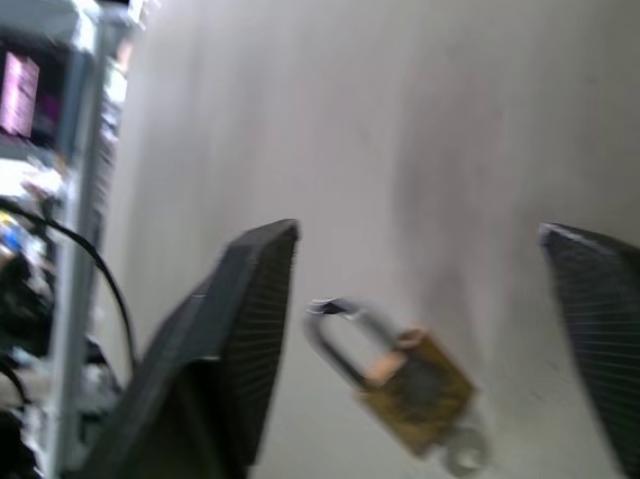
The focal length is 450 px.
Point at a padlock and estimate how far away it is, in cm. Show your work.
Location: (412, 388)
Endpoints: (357, 389), (422, 329)
Span in pixels = √((422 − 357)² + (389 − 329)²) = 88 px
Actual span ≈ 2.2 cm
Distance = focal length × actual span / span in pixels = 450 × 2.2 / 88 = 11.3 cm
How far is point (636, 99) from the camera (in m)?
0.09
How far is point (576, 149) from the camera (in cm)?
9.4
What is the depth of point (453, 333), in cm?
11.4
